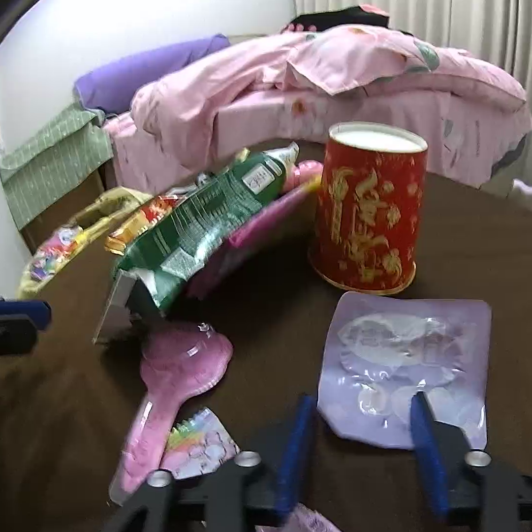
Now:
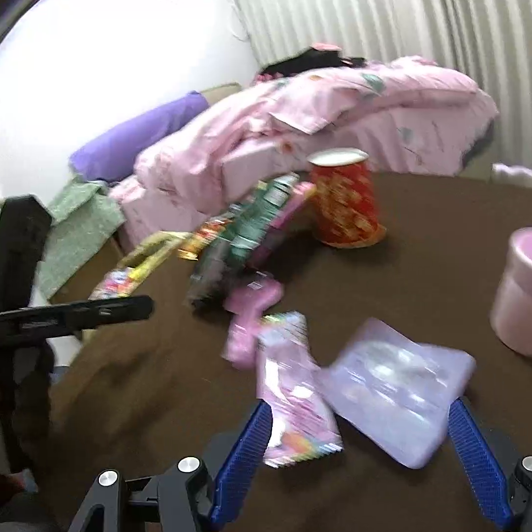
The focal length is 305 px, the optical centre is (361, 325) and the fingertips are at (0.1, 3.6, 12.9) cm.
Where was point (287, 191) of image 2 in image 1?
[277, 172]
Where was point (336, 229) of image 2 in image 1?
[346, 262]
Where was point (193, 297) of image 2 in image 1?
[98, 334]
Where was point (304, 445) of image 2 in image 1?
out of view
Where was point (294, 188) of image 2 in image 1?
[289, 168]
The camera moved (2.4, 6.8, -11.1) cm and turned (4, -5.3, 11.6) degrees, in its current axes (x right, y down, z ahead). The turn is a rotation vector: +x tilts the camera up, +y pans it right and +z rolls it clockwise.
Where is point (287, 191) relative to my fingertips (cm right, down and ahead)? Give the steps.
In image 1: (277, 172)
Lens distortion: too large to triangulate
Depth ≈ 29.8 cm
Right of the camera ≈ -8.0 cm
Down from the camera ≈ -14.4 cm
Offset = (right, down, depth) - fingertips = (-8.0, -14.4, 29.8) - (0.1, 3.6, 12.9) = (-8.1, -18.0, 16.9) cm
Between the fingers? no
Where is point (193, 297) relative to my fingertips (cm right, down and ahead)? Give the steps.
In image 1: (98, 334)
Lens distortion: too large to triangulate
Depth ≈ 24.1 cm
Right of the camera ≈ -15.0 cm
Down from the camera ≈ -2.5 cm
Offset = (right, down, depth) - fingertips = (-15.0, -2.5, 24.1) - (0.1, 3.6, 12.9) = (-15.1, -6.1, 11.2) cm
Between the fingers? no
